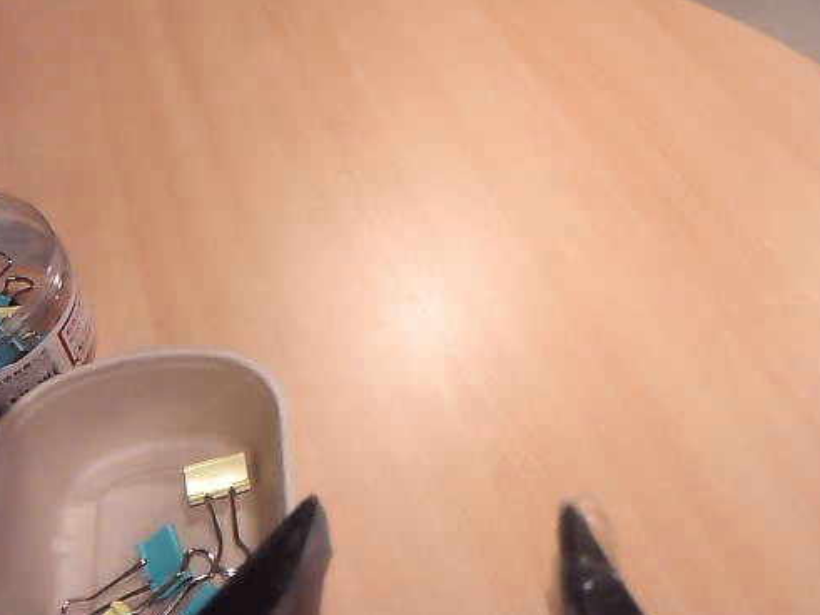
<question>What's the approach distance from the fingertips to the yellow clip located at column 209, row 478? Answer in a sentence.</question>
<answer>To be level with the yellow clip located at column 209, row 478, the gripper must still advance 0.158 m.</answer>
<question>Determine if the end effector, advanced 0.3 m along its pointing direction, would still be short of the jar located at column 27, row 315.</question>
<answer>no</answer>
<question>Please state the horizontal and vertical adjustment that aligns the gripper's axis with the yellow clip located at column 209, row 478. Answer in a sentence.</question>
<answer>To center the yellow clip located at column 209, row 478 on the tool axis, the gripper moves 0.123 m to the left and 0.185 m down.</answer>
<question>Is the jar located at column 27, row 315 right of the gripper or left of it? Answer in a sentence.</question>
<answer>To center on the jar located at column 27, row 315, the arm must translate left.</answer>
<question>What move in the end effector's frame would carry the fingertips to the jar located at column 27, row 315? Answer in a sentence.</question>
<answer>In the end effector's own frame, reaching the jar located at column 27, row 315 takes a move of 0.196 m to the left, 0.119 m down and 0.186 m forward.</answer>
